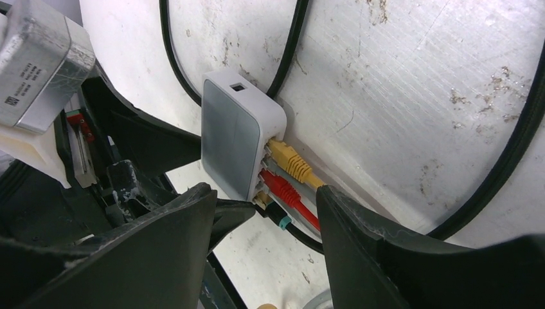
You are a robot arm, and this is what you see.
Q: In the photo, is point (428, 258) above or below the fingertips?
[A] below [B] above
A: A
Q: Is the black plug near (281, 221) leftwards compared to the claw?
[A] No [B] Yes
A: A
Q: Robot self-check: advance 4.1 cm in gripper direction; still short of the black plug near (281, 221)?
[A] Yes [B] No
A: B
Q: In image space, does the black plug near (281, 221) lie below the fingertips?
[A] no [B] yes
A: B
